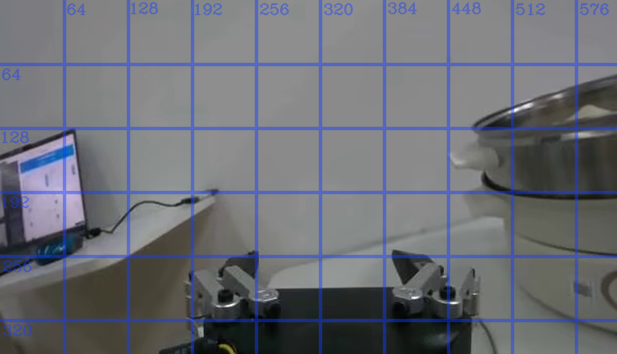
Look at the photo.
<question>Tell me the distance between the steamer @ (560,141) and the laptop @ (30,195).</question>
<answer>Roughly 101.0 cm</answer>
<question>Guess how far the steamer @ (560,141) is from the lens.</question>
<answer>Roughly 29.6 cm</answer>
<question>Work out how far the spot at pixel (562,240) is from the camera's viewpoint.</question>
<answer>Roughly 32.6 cm</answer>
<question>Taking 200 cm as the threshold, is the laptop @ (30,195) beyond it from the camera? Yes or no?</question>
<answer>No</answer>
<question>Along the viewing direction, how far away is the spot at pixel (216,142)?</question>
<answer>Roughly 74.4 cm</answer>
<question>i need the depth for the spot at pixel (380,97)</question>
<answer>Roughly 67.1 cm</answer>
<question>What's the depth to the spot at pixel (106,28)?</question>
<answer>Roughly 73.5 cm</answer>
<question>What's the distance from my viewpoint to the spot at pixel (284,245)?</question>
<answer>Roughly 76.3 cm</answer>
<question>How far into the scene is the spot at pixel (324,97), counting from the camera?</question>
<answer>Roughly 68.9 cm</answer>
